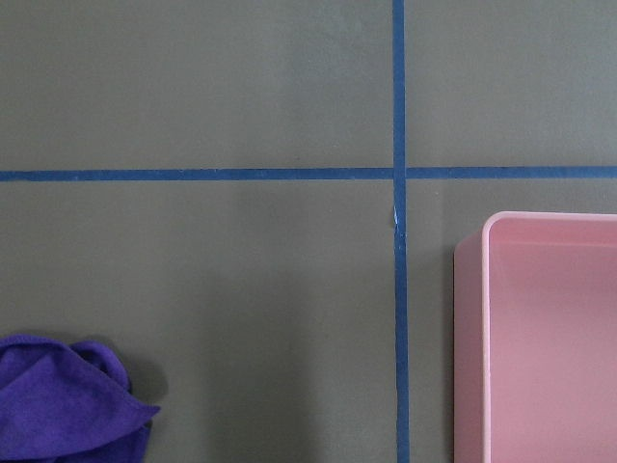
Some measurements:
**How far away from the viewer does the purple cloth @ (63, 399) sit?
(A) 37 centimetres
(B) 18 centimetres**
(A) 37 centimetres

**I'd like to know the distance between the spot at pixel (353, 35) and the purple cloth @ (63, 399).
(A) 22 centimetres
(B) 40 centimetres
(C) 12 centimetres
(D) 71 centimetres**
(B) 40 centimetres

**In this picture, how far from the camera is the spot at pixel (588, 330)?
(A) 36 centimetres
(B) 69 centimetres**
(A) 36 centimetres

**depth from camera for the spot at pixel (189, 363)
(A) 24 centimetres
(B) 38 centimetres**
(B) 38 centimetres

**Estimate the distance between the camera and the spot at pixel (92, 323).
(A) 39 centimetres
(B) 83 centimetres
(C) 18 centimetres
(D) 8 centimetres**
(A) 39 centimetres

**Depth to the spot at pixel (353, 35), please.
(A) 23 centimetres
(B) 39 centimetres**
(B) 39 centimetres

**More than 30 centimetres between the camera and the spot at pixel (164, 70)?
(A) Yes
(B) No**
(A) Yes

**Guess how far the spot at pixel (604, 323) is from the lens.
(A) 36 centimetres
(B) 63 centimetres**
(A) 36 centimetres

